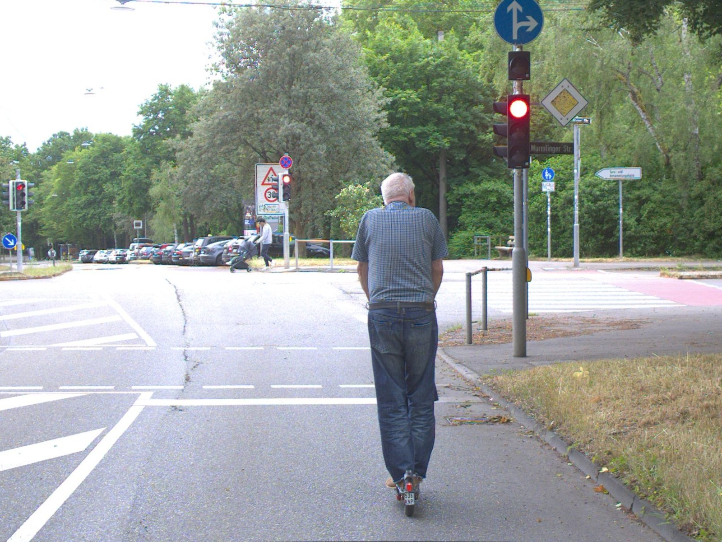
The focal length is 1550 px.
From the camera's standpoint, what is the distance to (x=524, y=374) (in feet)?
53.4

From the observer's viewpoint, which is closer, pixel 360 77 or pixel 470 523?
pixel 470 523

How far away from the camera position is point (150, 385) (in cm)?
1572

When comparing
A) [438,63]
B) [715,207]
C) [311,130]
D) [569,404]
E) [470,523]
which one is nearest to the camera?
[470,523]

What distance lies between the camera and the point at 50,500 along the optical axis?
896cm

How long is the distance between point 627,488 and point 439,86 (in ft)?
190

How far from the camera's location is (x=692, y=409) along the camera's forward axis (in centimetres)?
1091

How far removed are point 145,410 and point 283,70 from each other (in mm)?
45014

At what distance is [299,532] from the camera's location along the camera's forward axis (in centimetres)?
821

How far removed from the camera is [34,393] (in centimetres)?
1498

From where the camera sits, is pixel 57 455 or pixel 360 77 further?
pixel 360 77

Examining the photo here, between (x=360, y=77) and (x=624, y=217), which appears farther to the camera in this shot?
(x=360, y=77)

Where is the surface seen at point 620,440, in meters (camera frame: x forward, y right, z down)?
(10.30, 1.73, 1.12)

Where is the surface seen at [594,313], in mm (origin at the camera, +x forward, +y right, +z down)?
(27837, 4215, 754)

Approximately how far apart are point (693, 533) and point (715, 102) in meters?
42.6

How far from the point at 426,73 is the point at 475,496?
5867 centimetres

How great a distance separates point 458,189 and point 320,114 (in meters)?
10.8

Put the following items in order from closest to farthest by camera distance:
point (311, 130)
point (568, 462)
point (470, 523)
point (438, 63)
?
point (470, 523) → point (568, 462) → point (311, 130) → point (438, 63)

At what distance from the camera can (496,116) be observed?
6724 cm

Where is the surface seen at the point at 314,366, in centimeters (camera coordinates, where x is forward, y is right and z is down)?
(1803, -54, 111)

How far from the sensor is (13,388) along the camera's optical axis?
15381 mm

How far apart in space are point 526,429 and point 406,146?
180 ft

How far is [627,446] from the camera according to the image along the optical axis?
995 cm
